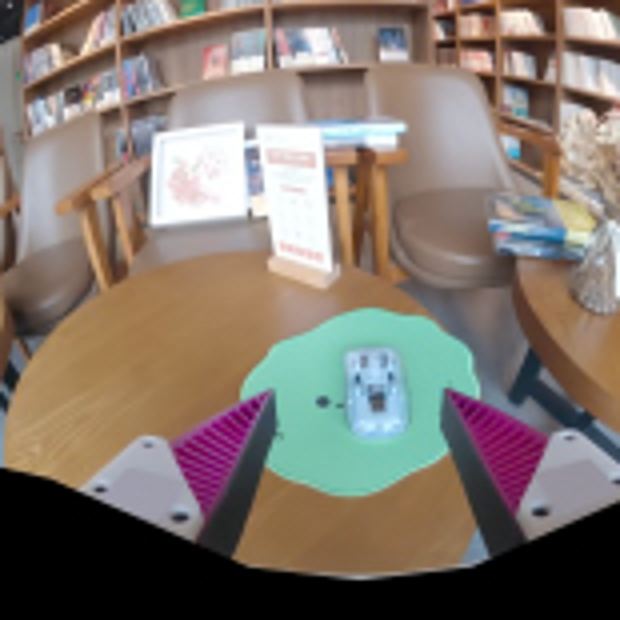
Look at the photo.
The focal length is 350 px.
Distance of the spot at pixel x=238, y=474 from the lens?

4.2 in from the camera.

In this image, which is closer: the spot at pixel x=306, y=82 or the spot at pixel x=166, y=26?

The spot at pixel x=166, y=26 sits closer.

Is the spot at pixel x=126, y=310 further back in the scene than the spot at pixel x=578, y=310? Reply YES or NO.

YES.

I want to know how far the spot at pixel x=166, y=26 is from the spot at pixel x=298, y=342.

It's about 74.1 in.

